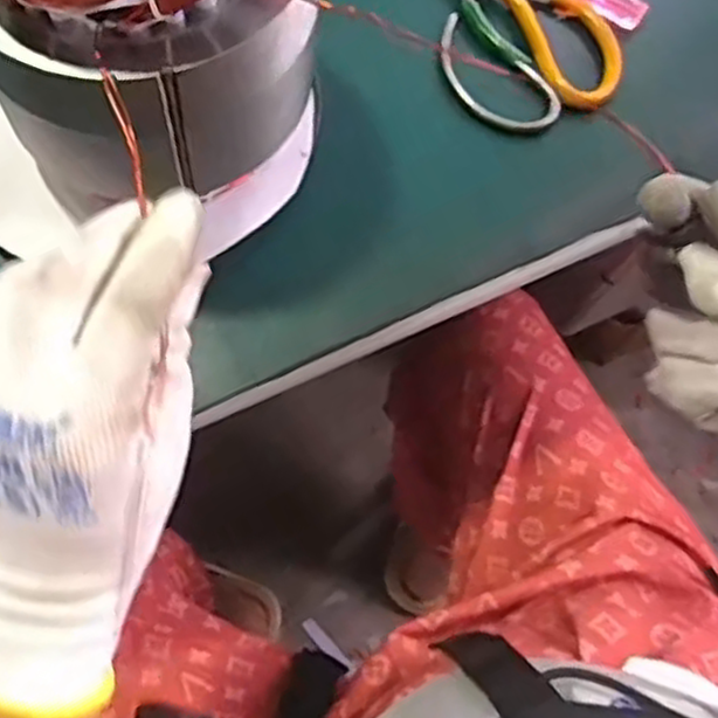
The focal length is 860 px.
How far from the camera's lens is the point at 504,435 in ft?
2.248

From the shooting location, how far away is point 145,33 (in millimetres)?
309

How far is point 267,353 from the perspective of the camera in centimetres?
43.0

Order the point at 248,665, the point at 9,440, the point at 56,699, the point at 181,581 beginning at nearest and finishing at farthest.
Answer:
1. the point at 9,440
2. the point at 56,699
3. the point at 248,665
4. the point at 181,581

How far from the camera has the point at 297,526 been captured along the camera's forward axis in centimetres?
113.2

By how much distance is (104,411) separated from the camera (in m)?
0.241

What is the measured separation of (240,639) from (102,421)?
1.456ft

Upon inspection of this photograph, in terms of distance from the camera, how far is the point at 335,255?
444 millimetres

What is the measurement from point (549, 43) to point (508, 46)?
0.024m

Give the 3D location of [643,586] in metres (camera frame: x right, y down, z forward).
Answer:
(0.184, 0.146, 0.603)

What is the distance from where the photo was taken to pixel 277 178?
441mm

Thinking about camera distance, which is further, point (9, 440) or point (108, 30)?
point (108, 30)

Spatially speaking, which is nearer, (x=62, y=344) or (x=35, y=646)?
(x=62, y=344)

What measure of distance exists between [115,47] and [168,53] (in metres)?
0.020

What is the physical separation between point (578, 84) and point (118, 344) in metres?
0.344

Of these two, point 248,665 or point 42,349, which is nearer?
point 42,349

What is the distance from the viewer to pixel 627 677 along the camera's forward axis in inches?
20.05

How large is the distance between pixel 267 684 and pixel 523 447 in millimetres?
250

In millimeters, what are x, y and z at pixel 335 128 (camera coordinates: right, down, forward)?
(-14, -128, 459)

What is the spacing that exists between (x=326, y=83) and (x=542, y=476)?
34.0cm

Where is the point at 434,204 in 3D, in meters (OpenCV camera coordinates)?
(0.039, -0.085, 0.461)

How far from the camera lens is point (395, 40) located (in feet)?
1.588

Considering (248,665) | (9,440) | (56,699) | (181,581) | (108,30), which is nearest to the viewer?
(9,440)
